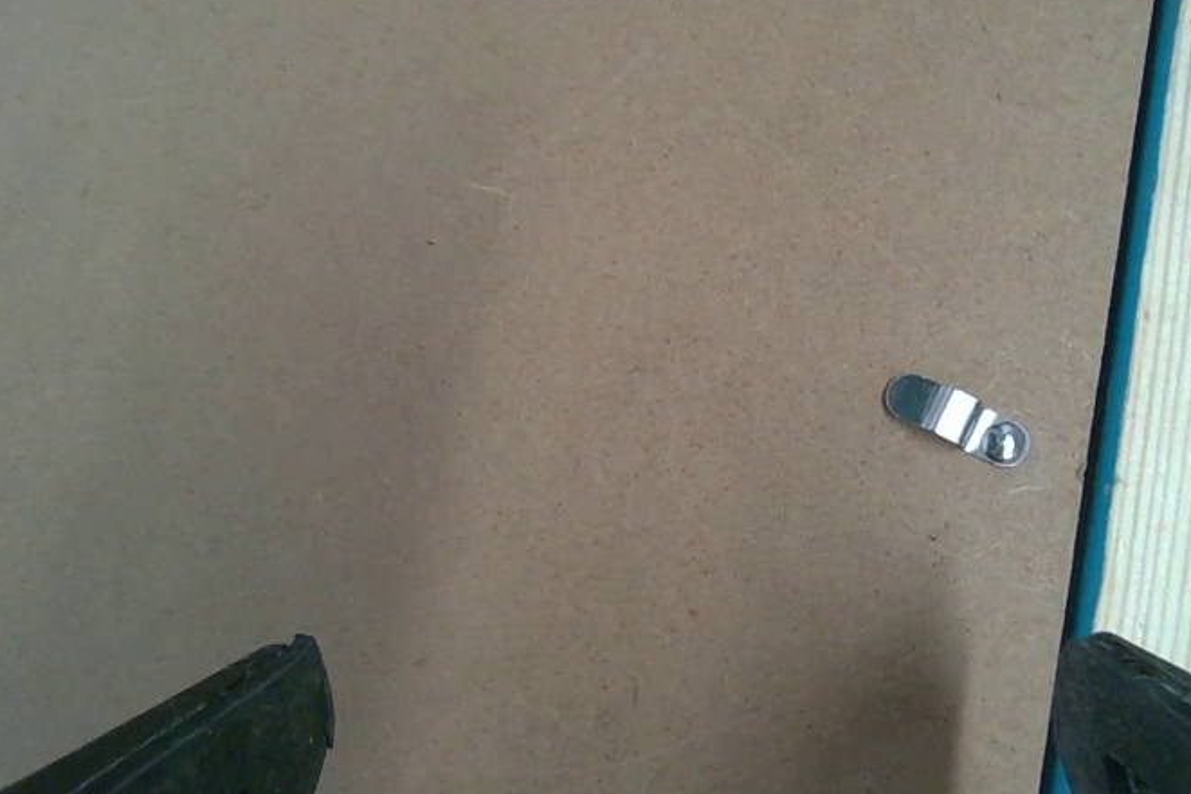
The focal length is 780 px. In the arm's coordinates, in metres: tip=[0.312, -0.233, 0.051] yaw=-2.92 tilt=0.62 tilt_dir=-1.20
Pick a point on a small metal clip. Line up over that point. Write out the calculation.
Small metal clip: pixel (932, 406)
Spot straight below the gripper: (712, 645)
Offset right in the picture ≈ 0.037 m
Offset up in the picture ≈ 0.039 m
Picture right, in the arm's axes = (cos(yaw), sin(yaw)) = (cos(-2.92), sin(-2.92)) = (-0.976, -0.220)
Picture up, in the arm's axes = (-sin(yaw), cos(yaw)) = (0.220, -0.976)
Move = offset right * picture right + offset up * picture up = 0.037 * (-0.976, -0.220) + 0.039 * (0.220, -0.976) = (-0.028, -0.046) m
New position = tip + move = (0.312, -0.233) + (-0.028, -0.046) = (0.284, -0.279) m
Distance to move = sqrt((-0.028)^2 + (-0.046)^2) = 0.054 m
Lined up to begin with (within 0.02 m)? 0.054 >= 0.02, so no
